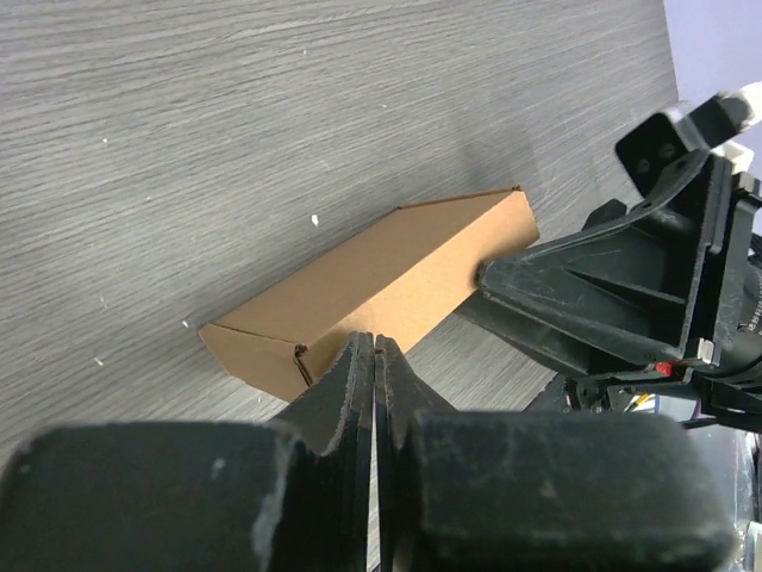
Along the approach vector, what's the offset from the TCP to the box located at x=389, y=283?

approximately 24 millimeters

